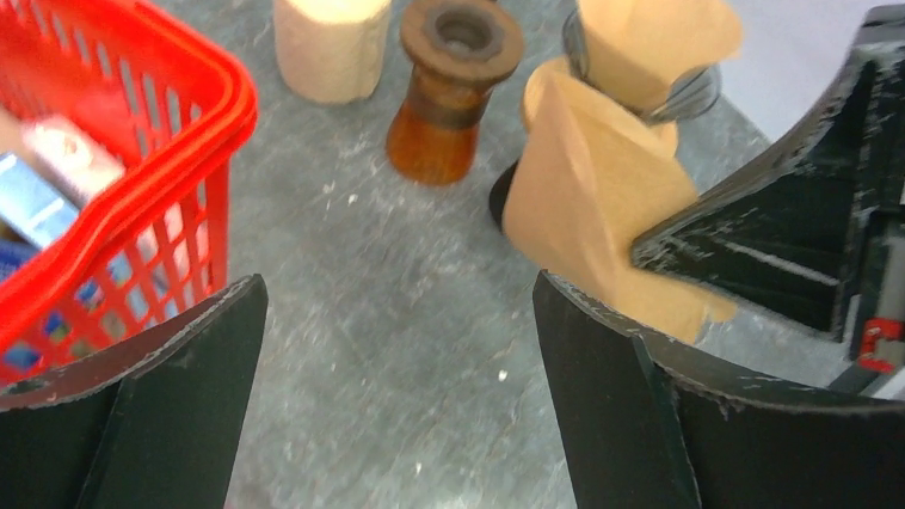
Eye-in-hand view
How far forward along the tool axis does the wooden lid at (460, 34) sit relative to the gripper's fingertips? 30.6 cm.
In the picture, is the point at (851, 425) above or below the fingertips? Below.
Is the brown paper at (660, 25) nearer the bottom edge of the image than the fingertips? No.
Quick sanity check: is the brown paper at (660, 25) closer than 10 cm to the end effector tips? No.
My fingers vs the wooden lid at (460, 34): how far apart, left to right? 4.6 cm right.
